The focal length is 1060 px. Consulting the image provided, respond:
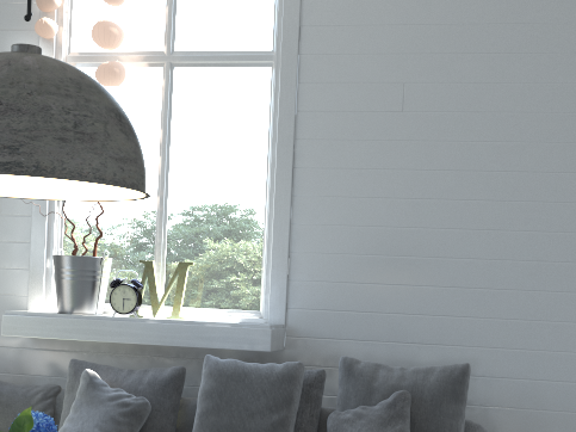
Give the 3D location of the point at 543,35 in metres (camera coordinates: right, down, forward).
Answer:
(1.27, -0.89, 5.37)

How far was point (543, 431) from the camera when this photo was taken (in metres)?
5.19

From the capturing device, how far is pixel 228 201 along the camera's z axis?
18.9 feet

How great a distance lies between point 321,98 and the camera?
18.4 feet

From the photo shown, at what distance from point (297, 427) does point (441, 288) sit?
1060 millimetres

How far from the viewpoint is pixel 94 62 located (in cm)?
598

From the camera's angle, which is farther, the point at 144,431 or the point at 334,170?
the point at 334,170

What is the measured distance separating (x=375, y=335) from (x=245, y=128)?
1325 millimetres

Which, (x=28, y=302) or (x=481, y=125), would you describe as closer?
(x=481, y=125)

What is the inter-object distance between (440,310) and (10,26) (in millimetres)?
2879

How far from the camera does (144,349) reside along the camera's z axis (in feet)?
18.8

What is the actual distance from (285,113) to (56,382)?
194 cm

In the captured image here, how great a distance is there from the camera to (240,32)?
5.82m

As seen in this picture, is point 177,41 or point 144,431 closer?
point 144,431

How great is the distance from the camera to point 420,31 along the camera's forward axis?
18.1ft

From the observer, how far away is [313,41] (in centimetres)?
565

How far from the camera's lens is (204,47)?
586 centimetres

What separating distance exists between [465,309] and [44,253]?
2335mm

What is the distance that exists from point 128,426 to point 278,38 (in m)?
2.18

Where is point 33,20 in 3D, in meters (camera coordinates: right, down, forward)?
(-1.41, -1.08, 6.03)

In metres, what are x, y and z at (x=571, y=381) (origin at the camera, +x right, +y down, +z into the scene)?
(1.41, 0.82, 5.18)
